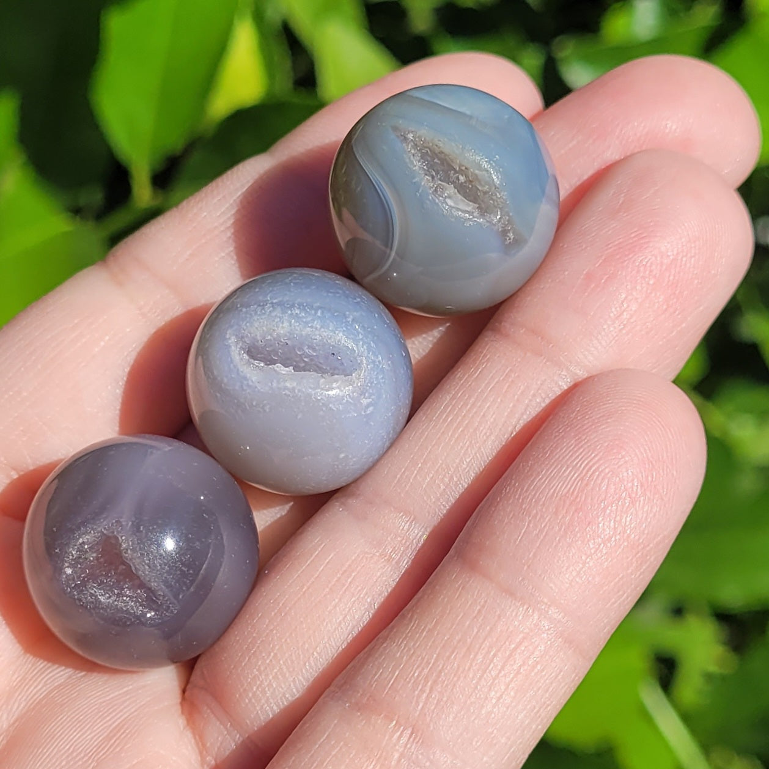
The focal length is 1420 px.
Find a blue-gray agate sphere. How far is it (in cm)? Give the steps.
Position in the image: (140, 551)
Edges: (35, 599), (247, 502)
Size in the image = sqrt((247 - 35)^2 + (599 - 502)^2) = 233 px
Actual size ≈ 2.1 cm
Distance = focal length * actual size / size in the image = 1420 * 2.1 / 233 = 12.8 cm
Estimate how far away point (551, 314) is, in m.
0.14
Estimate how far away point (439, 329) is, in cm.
15.0
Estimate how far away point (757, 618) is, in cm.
16.9
